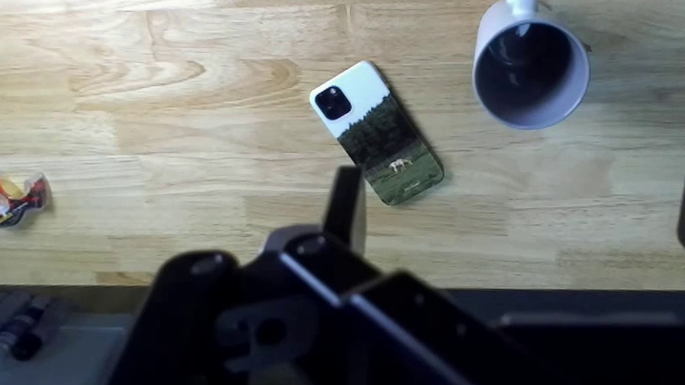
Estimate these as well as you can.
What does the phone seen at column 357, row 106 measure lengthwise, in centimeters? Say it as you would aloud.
fifteen centimetres
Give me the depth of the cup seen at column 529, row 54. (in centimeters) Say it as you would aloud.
fifty-four centimetres
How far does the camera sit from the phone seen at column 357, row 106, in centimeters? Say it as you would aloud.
fifty-eight centimetres
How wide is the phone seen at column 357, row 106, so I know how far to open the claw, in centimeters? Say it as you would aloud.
seven centimetres
